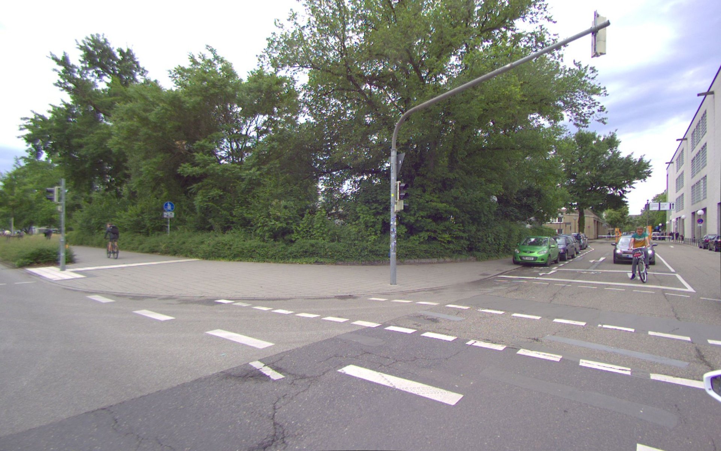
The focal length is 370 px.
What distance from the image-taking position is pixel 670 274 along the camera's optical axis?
43.8 feet

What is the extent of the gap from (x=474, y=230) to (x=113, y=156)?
3049 centimetres

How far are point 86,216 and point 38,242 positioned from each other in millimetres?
19790

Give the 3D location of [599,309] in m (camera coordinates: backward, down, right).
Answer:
(-7.32, 1.55, 4.68)

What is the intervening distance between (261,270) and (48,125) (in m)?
29.9

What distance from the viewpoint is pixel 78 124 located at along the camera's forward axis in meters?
31.5

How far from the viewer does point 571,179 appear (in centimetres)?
6844

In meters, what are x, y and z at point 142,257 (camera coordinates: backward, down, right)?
(-17.05, 1.31, -10.17)

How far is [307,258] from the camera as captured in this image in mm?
16839

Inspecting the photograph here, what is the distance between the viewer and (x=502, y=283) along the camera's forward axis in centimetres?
1146

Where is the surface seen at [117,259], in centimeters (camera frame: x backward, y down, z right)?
(-1633, 132, -1086)

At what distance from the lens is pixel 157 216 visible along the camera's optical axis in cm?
2504

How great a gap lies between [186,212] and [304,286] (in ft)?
49.7

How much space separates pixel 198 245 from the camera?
1882cm

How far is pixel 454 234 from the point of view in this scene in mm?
20041

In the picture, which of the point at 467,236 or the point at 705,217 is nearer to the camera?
the point at 467,236

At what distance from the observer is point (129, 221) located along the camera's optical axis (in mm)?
26876

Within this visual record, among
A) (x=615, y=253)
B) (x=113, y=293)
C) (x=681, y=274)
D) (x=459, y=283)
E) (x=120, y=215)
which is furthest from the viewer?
(x=120, y=215)

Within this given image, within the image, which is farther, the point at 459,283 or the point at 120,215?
the point at 120,215

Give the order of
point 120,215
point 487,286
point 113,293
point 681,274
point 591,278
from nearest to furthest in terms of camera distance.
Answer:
point 113,293 → point 487,286 → point 591,278 → point 681,274 → point 120,215

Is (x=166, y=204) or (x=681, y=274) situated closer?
(x=681, y=274)

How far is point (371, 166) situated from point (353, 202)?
371 centimetres

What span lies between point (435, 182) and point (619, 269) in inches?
368
